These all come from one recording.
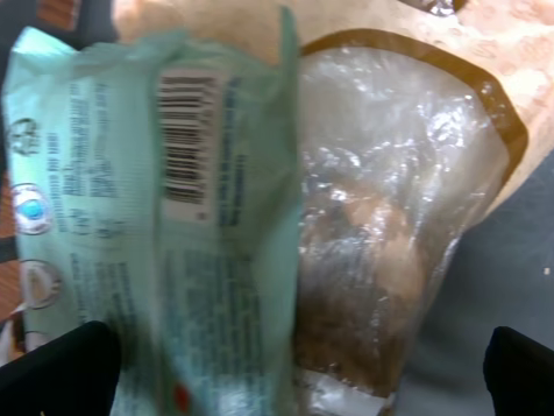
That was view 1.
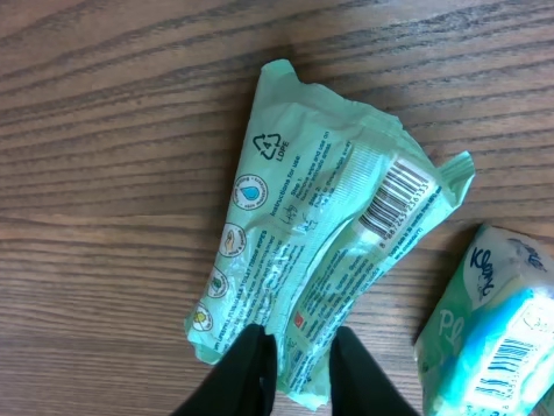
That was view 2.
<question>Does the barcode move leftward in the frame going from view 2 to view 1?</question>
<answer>yes</answer>
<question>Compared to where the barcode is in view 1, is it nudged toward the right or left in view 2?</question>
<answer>right</answer>
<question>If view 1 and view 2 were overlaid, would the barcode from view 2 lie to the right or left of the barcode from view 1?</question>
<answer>right</answer>
